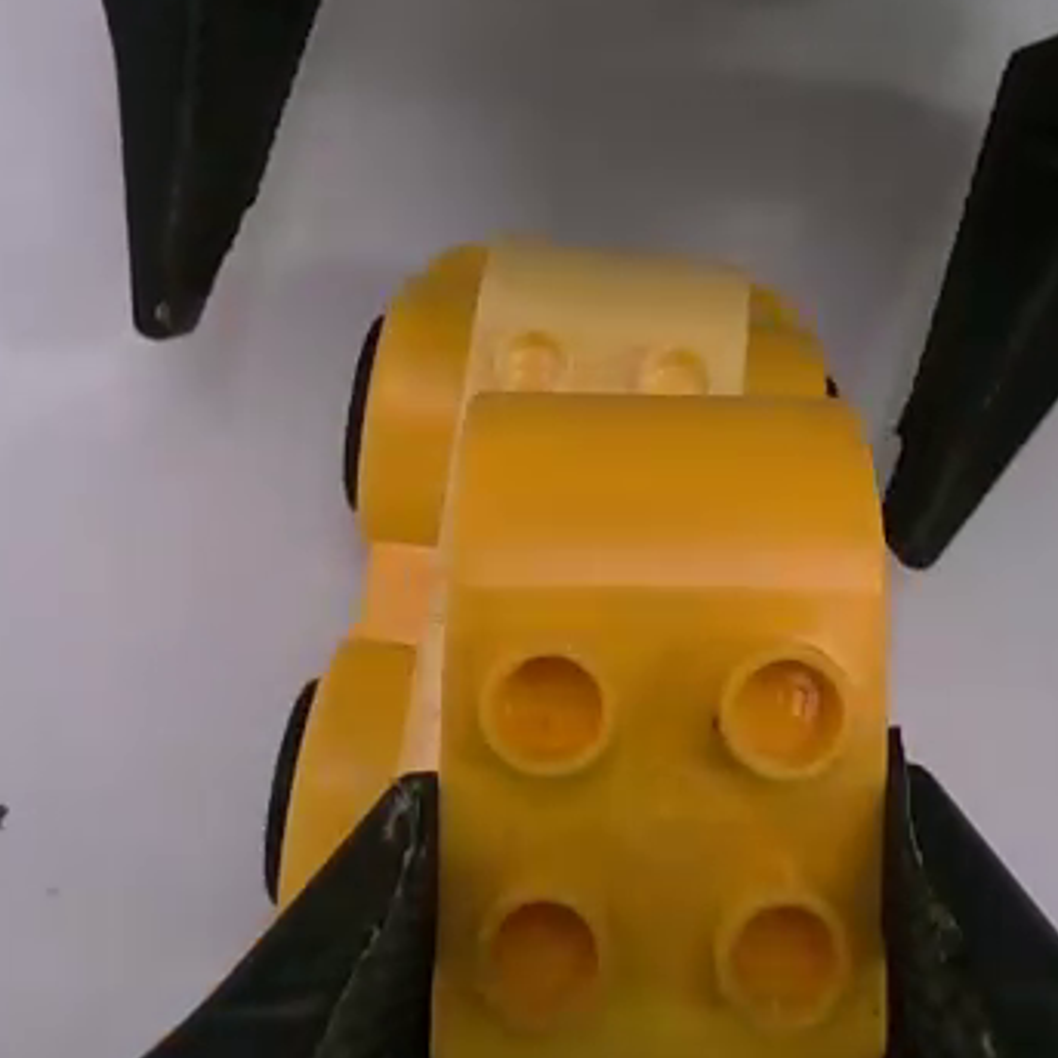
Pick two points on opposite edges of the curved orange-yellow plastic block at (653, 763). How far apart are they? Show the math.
True size ~ 3.1 cm
Opposite edges: (439, 763), (883, 763)
Size in the image = 883 - 439 = 444 px
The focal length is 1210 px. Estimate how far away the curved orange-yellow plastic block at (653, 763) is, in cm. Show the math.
Depth = focal length * true size / size in the image = 1210 * 3.1 / 444 = 8.4 cm
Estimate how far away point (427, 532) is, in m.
0.15
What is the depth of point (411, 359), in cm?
14.3
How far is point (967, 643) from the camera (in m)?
0.17
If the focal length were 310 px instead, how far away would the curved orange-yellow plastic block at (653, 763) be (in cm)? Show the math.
Depth = focal length * true size / size in the image = 310 * 3.1 / 444 = 2.2 cm
